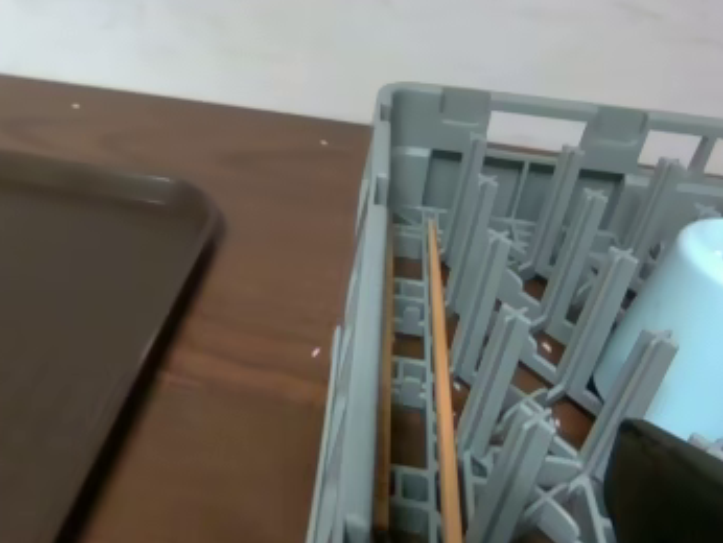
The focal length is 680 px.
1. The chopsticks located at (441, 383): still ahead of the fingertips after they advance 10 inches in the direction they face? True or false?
False
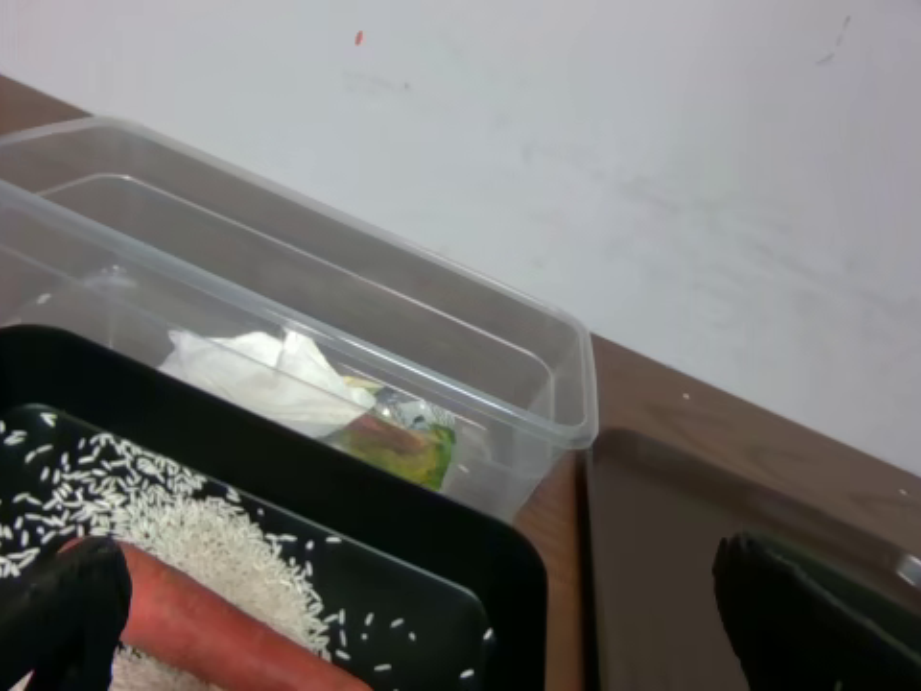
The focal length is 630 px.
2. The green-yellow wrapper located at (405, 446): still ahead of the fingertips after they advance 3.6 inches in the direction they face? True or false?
True
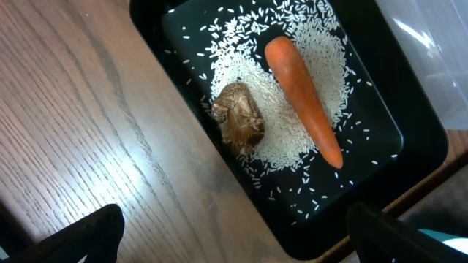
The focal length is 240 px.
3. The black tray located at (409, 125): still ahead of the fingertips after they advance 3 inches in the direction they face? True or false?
True
